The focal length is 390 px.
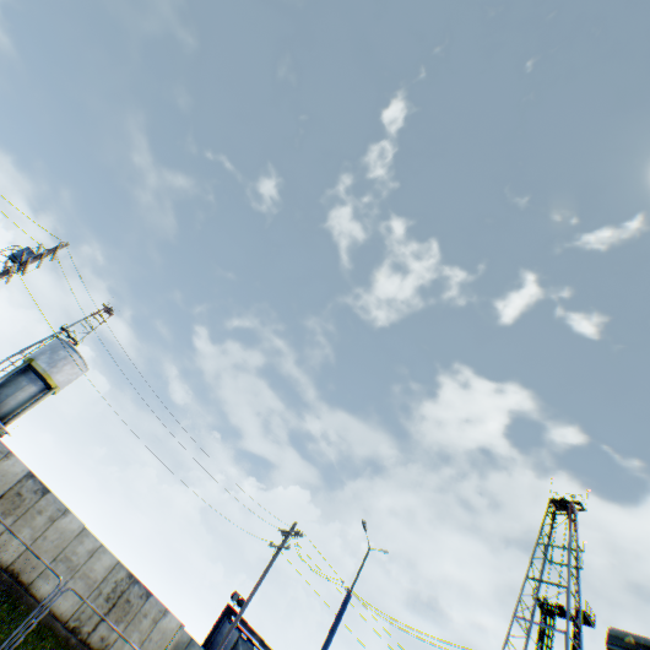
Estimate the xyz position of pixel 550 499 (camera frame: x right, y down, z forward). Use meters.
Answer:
(25.63, 19.81, 48.15)

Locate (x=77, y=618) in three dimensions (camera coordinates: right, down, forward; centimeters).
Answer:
(-1114, 1303, 1769)

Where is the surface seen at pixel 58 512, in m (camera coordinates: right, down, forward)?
(-12.33, 8.49, 17.82)

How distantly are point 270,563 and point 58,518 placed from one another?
1014 centimetres

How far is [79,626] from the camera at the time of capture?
1769 cm

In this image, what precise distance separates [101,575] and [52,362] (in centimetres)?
2130

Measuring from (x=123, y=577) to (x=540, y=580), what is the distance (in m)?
40.1

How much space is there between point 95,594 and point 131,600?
183cm

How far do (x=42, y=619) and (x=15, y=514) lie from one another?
457 centimetres

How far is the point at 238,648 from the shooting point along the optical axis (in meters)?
25.8

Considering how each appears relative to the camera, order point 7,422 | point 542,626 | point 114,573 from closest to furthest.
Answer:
1. point 114,573
2. point 7,422
3. point 542,626

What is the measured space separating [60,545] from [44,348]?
21.9 metres

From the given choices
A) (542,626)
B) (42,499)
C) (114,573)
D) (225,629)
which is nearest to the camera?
(42,499)

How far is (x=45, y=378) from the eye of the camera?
106 ft

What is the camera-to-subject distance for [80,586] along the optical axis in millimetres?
17946

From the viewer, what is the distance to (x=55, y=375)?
32995 mm

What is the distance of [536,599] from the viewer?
43.0m

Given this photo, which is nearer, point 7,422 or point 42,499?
point 42,499

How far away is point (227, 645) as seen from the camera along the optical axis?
25.3 meters

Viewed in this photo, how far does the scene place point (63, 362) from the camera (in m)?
33.4

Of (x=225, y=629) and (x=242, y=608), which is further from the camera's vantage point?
(x=225, y=629)

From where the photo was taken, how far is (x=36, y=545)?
17.1 meters

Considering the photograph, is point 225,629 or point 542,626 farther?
point 542,626
